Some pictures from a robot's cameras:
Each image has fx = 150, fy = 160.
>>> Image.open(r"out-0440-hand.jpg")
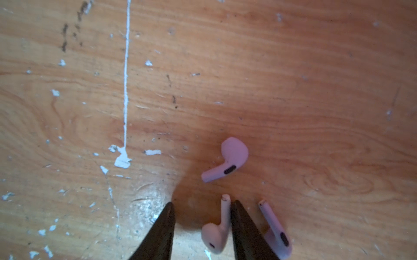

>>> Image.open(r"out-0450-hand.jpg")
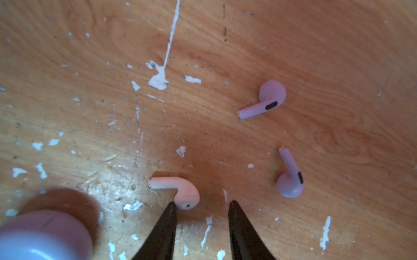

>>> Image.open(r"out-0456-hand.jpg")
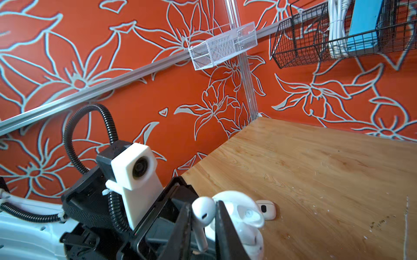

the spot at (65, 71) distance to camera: 0.44 m.
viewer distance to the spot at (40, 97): 0.43 m.
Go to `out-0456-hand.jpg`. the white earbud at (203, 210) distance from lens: 0.09 m.
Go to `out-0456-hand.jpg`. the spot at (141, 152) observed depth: 0.14 m.
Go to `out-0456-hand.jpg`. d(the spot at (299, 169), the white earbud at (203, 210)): 0.49 m.
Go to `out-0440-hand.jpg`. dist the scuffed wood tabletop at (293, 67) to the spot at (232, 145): 0.06 m.
